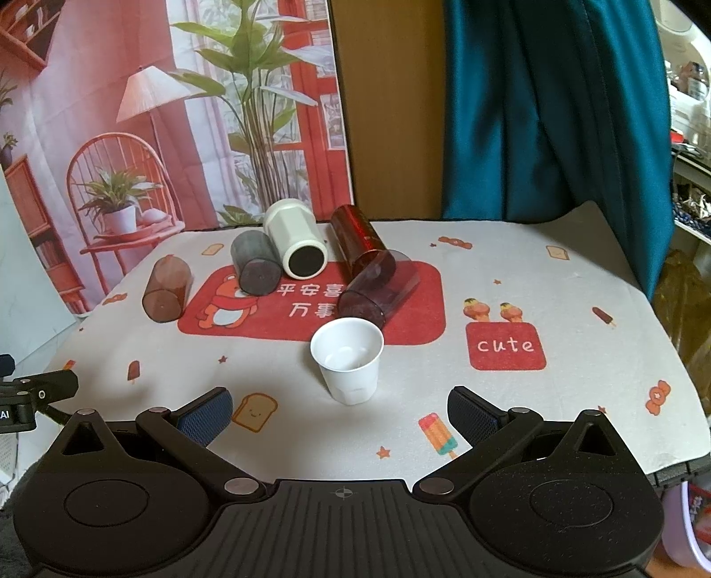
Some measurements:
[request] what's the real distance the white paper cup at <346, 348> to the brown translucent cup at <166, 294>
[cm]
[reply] 28.1 centimeters
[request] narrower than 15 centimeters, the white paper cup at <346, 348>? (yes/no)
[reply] yes
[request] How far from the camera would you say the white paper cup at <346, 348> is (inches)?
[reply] 12.6 inches
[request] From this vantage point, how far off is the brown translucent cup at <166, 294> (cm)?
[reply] 42.3 centimeters
